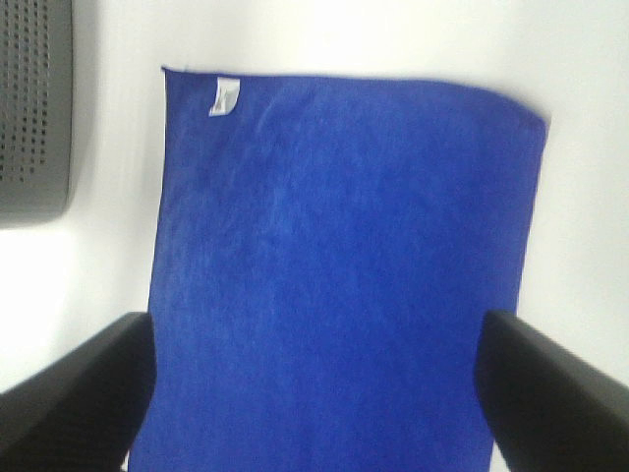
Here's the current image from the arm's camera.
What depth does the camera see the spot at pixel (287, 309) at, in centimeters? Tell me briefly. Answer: That's 40.6 centimetres.
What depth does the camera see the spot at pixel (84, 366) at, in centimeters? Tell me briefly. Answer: That's 8.9 centimetres.
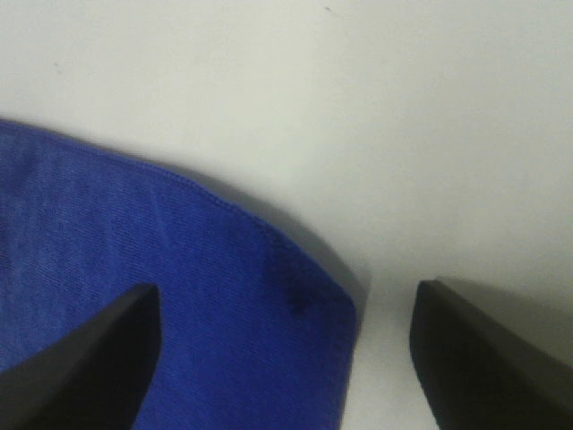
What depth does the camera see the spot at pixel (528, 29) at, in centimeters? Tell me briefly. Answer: That's 11.7 centimetres.
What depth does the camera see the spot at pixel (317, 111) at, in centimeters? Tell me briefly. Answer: That's 14.6 centimetres.
